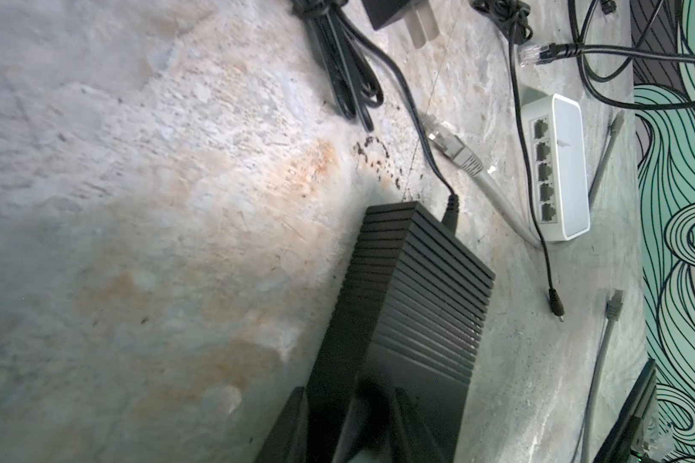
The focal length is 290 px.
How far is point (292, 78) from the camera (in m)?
0.107
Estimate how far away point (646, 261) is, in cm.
55.7
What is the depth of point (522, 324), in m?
0.218
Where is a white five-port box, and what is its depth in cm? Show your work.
Location: (550, 116)
Edge pixels: (548, 96), (567, 239)
Size in the image = √((567 − 548)² + (239 − 96)²) = 144 px
True size ≈ 10.1 cm
Depth = focal length × true size / size in the image = 290 × 10.1 / 144 = 20.3 cm
